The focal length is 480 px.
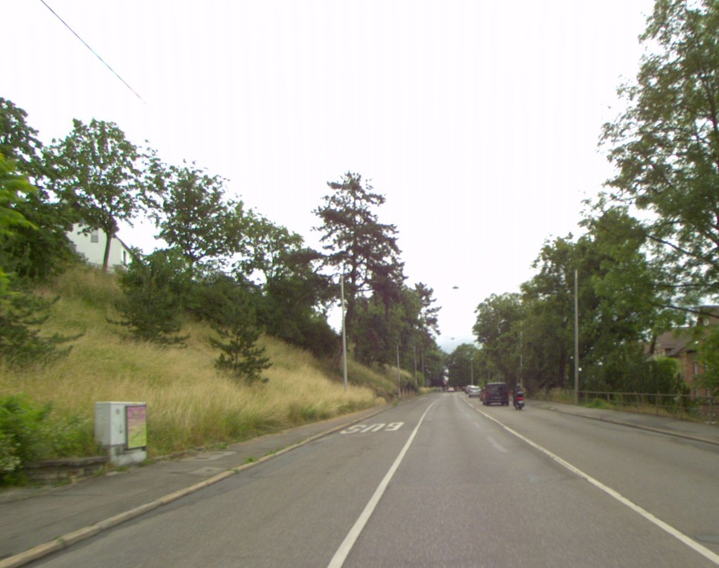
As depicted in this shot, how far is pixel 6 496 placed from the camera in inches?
334

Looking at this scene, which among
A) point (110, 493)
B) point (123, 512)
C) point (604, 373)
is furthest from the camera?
point (604, 373)

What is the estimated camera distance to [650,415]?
1735 centimetres

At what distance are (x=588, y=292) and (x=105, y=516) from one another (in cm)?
3261

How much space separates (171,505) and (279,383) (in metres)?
20.1

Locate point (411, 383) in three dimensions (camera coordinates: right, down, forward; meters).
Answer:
(8.05, 14.97, 71.57)

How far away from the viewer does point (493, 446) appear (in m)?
11.1

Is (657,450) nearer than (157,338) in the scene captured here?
Yes

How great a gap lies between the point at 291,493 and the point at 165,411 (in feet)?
19.0

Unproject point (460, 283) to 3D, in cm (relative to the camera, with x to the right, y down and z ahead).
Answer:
(691, -5, 3227)

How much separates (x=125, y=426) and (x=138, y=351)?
13302 mm

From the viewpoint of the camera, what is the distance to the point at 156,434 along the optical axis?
11.9m

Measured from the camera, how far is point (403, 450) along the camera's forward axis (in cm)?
1207

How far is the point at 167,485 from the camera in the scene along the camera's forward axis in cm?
895

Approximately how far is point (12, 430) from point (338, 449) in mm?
7115

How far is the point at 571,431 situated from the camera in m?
13.8

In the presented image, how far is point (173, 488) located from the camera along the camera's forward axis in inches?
341

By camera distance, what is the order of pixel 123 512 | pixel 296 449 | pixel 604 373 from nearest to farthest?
pixel 123 512 → pixel 296 449 → pixel 604 373

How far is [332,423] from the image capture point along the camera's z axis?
2206 centimetres

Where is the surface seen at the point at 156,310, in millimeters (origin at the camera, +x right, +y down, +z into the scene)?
(-12941, 2085, 34825)

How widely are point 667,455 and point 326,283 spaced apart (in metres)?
39.1

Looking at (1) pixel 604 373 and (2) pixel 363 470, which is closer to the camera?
(2) pixel 363 470

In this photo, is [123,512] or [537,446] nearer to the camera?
[123,512]
